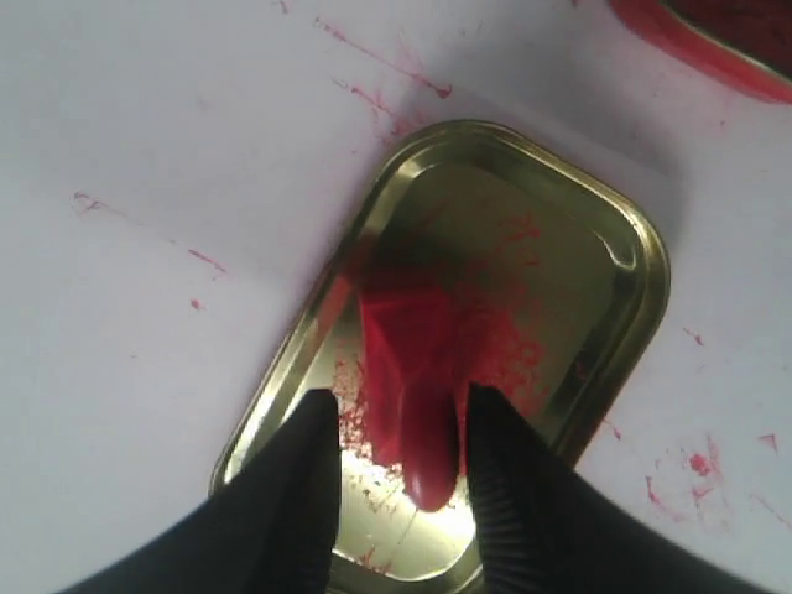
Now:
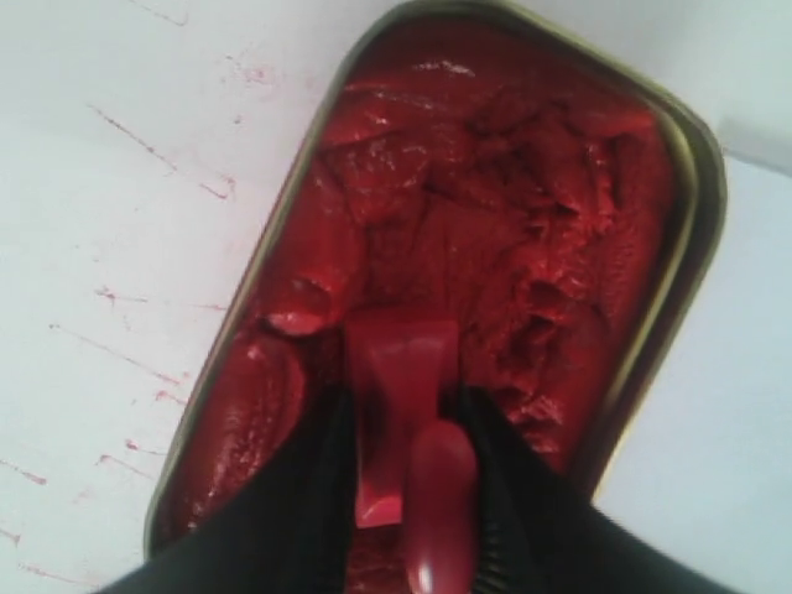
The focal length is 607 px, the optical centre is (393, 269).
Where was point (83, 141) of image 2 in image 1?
out of view
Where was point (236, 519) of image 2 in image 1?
on the gripper
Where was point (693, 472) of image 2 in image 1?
out of view
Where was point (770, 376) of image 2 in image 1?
out of view
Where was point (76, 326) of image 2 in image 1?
out of view
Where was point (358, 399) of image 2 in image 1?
moved
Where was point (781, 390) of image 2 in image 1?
out of view
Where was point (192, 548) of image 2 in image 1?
on the gripper
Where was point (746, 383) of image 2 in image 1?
out of view
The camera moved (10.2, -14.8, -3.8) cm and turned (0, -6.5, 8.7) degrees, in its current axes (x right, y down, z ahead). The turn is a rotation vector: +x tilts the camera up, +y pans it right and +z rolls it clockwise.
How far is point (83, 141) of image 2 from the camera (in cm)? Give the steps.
Match in image 1: out of view, so can't triangulate
Depth ≈ 16.6 cm
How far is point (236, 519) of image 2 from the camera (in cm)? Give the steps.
Match in image 1: it moves with the camera, so can't triangulate
Depth ≈ 7.1 cm
